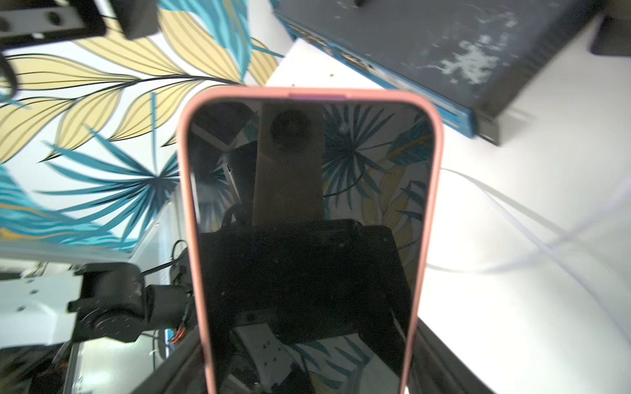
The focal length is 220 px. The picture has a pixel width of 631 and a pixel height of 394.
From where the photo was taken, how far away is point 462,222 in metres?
0.188

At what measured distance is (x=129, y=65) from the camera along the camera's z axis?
40.4 centimetres

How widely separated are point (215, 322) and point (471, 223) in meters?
0.200

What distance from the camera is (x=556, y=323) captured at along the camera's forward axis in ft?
0.465

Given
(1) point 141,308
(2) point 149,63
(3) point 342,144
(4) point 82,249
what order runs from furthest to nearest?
(4) point 82,249
(2) point 149,63
(1) point 141,308
(3) point 342,144

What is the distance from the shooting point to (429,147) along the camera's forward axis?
0.207 ft

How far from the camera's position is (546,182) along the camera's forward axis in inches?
6.46

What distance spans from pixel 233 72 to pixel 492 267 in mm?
544

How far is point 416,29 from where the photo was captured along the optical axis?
216 millimetres

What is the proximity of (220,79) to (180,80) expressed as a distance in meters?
0.079

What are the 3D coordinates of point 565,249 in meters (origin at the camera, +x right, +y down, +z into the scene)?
(0.171, 0.035, 0.149)

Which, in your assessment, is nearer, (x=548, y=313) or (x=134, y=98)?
(x=548, y=313)

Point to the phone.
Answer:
[309,170]

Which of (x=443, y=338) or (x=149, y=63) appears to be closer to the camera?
(x=443, y=338)

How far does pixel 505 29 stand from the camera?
0.545 feet

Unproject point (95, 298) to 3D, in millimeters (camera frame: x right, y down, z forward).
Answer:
(-259, 119, 266)

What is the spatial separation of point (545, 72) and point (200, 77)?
533 millimetres

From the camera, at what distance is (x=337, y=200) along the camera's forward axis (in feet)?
0.216
